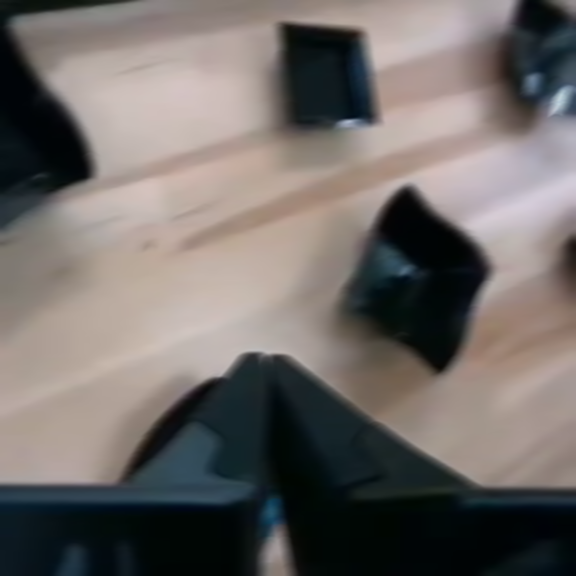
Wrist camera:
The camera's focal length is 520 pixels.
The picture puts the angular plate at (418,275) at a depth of 33.3 cm.
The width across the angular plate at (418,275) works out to 7.5 cm.
